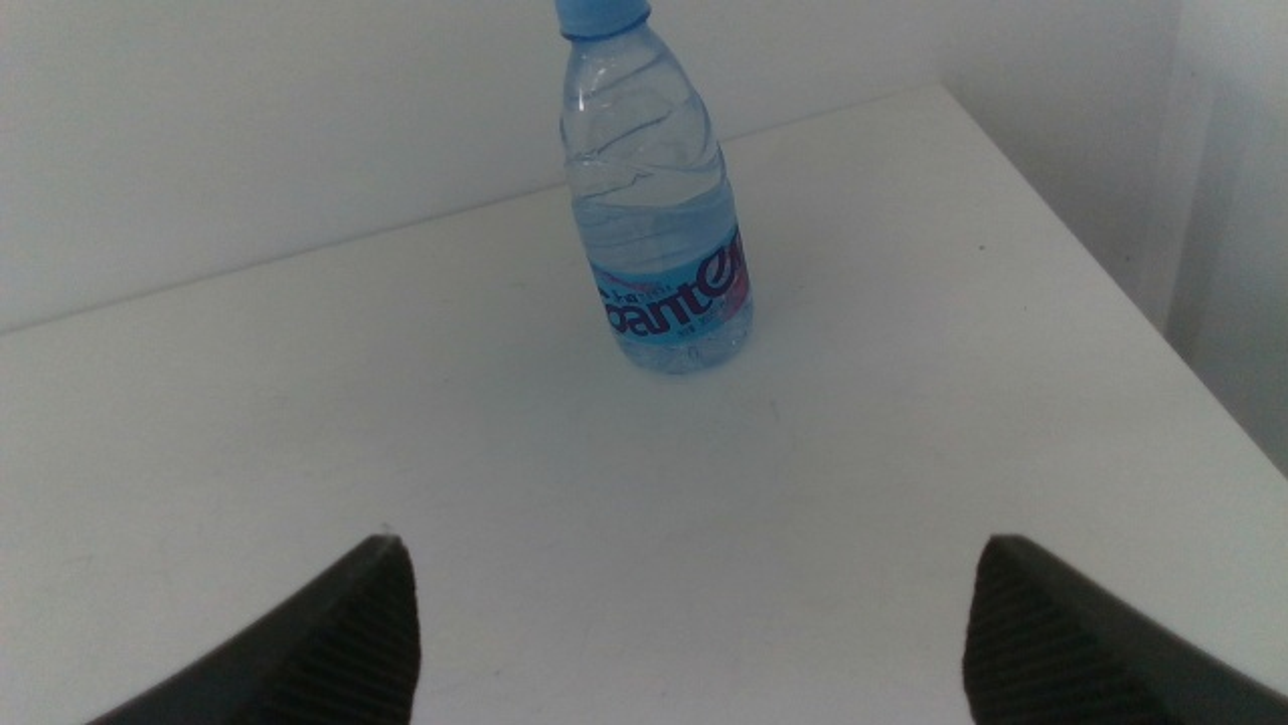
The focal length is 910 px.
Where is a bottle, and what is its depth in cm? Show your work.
Position in the image: (655, 218)
Edge pixels: (572, 195), (722, 167)
Apparent size = √((722 − 572)² + (195 − 167)²) = 153 px
Actual size ≈ 5.8 cm
Depth = focal length × actual size / apparent size = 910 × 5.8 / 153 = 34.5 cm
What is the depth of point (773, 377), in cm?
38.6
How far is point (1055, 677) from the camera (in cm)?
9.5
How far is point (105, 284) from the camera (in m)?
0.57
